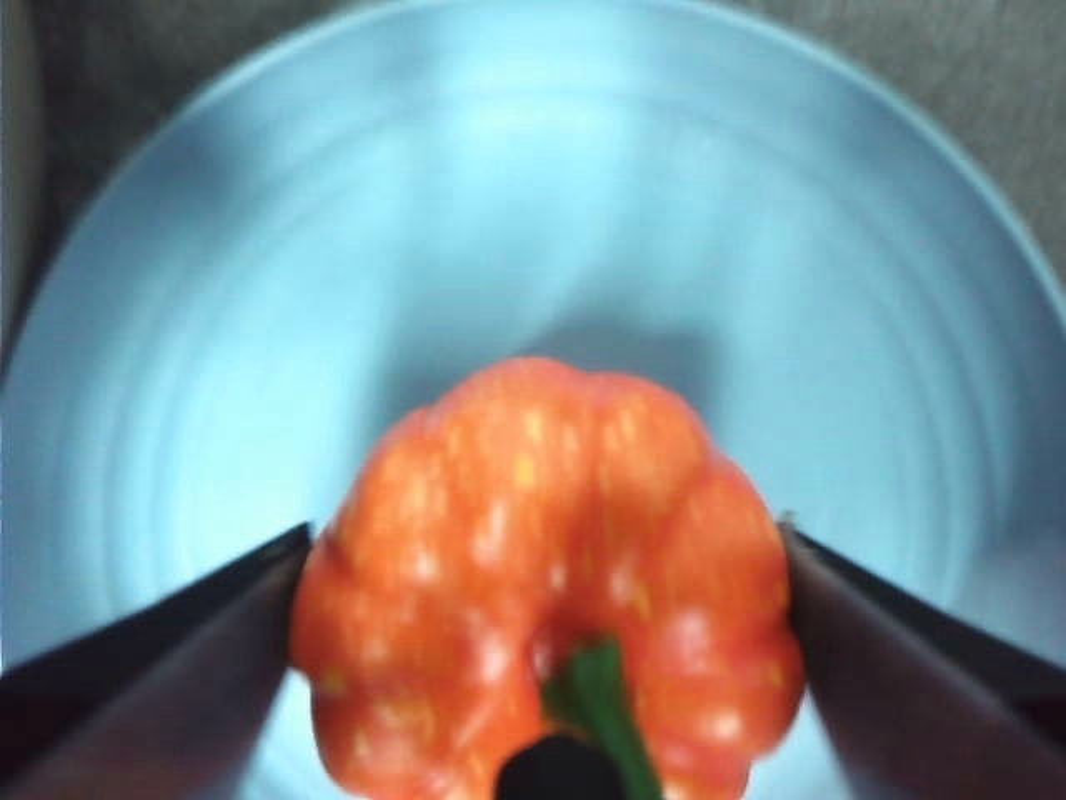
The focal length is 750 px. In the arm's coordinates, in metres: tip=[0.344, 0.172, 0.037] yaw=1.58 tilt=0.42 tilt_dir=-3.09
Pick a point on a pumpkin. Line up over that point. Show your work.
Pumpkin: pixel (550, 575)
Spot straight below the gripper: (545, 542)
Offset right in the image ≈ 0.001 m
Offset up in the image ≈ 0.000 m
Image right, in the arm's axes = (cos(yaw), sin(yaw)) = (cos(1.58), sin(1.58)) = (-0.009, 1.000)
Image up, in the arm's axes = (-sin(yaw), cos(yaw)) = (-1.000, -0.009)
Move = offset right · image right + offset up · image up = 0.001 · (-0.009, 1.000) + 0.000 · (-1.000, -0.009) = (0.000, 0.001) m
Goal = tip + move = (0.344, 0.172) + (0.000, 0.001) = (0.344, 0.173) m
Length of the move = √(0.000² + 0.001²) = 0.001 m
Lined up already (within 0.02 m)? 0.001 < 0.02, so yes
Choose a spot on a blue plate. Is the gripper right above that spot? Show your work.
Blue plate: pixel (502, 219)
Spot straight below the gripper: (545, 542)
Offset right in the image ≈ -0.010 m
Offset up in the image ≈ 0.064 m
Image right, in the arm's axes = (cos(yaw), sin(yaw)) = (cos(1.58), sin(1.58)) = (-0.009, 1.000)
Image up, in the arm's axes = (-sin(yaw), cos(yaw)) = (-1.000, -0.009)
Move = offset right · image right + offset up · image up = -0.010 · (-0.009, 1.000) + 0.064 · (-1.000, -0.009) = (-0.064, -0.011) m
Goal = tip + move = (0.344, 0.172) + (-0.064, -0.011) = (0.280, 0.161) m
Length of the move = √((-0.064)² + (-0.011)²) = 0.065 m
Lined up (within 0.02 m)? 0.065 ≥ 0.02, so no
